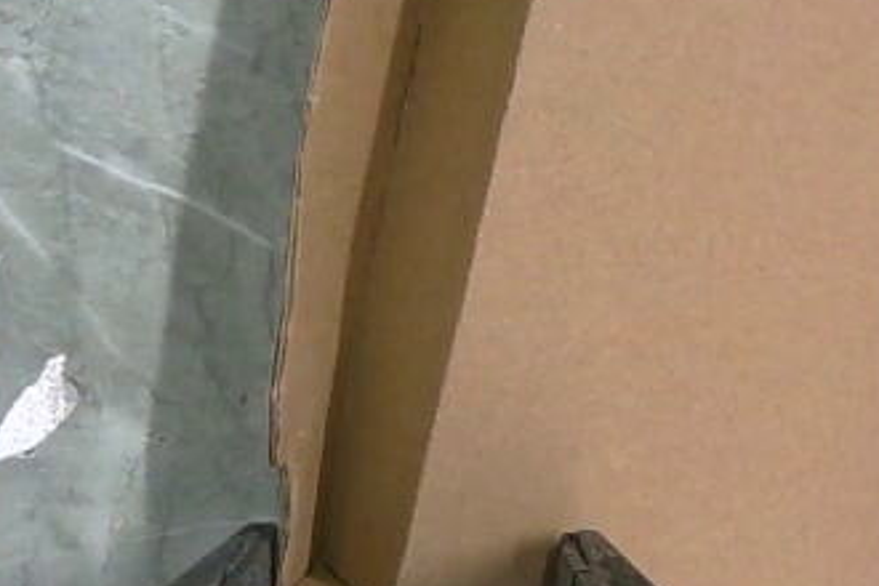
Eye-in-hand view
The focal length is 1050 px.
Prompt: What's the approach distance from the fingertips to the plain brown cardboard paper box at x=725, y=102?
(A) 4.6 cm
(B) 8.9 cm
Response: (A) 4.6 cm

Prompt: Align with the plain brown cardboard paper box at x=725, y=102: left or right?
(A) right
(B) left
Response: (A) right

